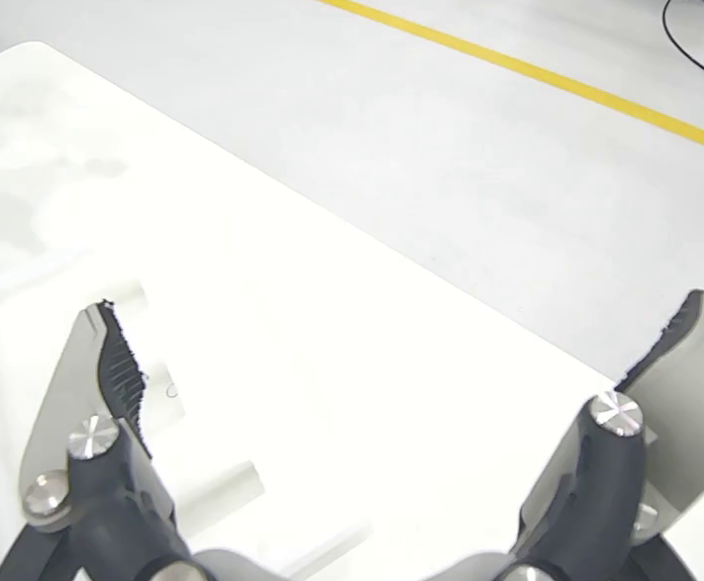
Please tell me the depth of pixel <312, 20> as seen from the camera. (in m)
Answer:
1.91
which one is more distant pixel <579, 130> or pixel <73, 194>
Answer:
pixel <579, 130>
What's the distance to pixel <479, 211> from the camera position? (in m)
Answer:
1.30
Which sits closer to the camera, pixel <362, 479> or pixel <444, 230>, in this frame?
Answer:
pixel <362, 479>
How far is pixel <94, 310> from me, looking through this camera? (in m)
Answer:
0.11
